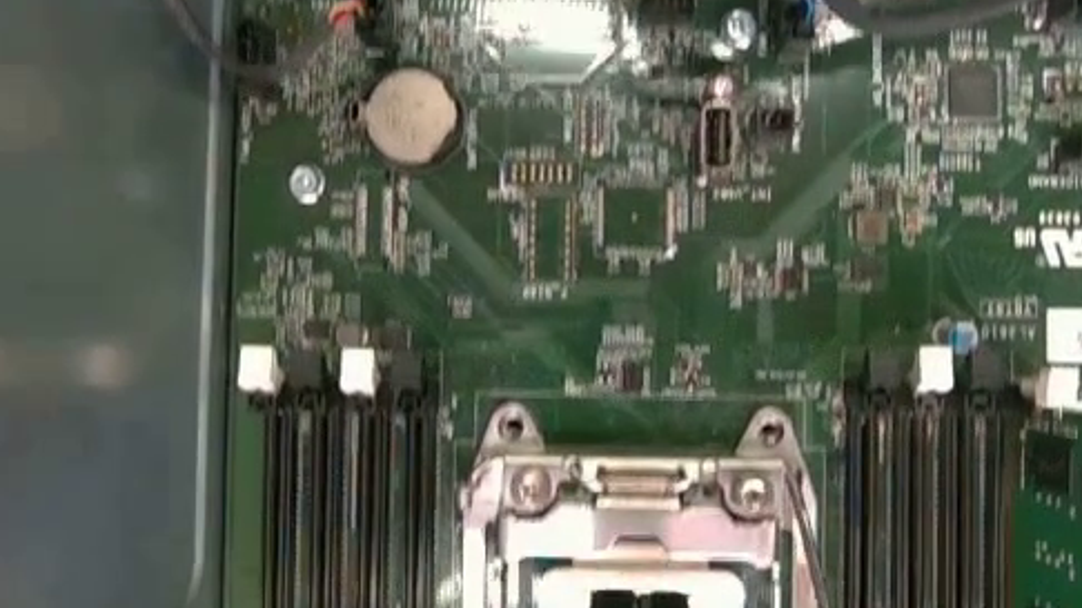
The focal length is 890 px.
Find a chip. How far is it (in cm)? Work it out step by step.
Position in the image: (969, 79)
Endpoints: (972, 63), (972, 119)
Span in pixels = 119 - 63 = 56 px
True span: about 1.2 cm
Distance from the camera = focal length * true span / span in pixels = 890 * 1.2 / 56 = 19.1 cm
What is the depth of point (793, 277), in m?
0.192
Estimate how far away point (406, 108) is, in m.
0.189
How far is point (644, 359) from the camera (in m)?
0.192
